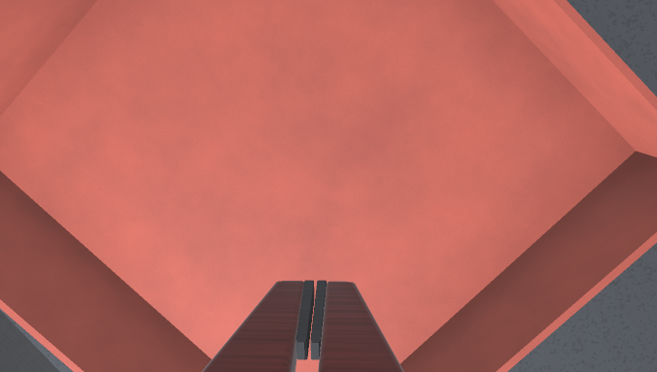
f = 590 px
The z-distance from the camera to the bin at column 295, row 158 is 35 cm.
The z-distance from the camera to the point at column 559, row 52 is 30 cm.
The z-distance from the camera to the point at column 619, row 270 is 26 cm.
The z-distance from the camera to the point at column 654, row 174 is 30 cm.
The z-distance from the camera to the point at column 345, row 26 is 34 cm.
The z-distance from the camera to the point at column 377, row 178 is 35 cm.
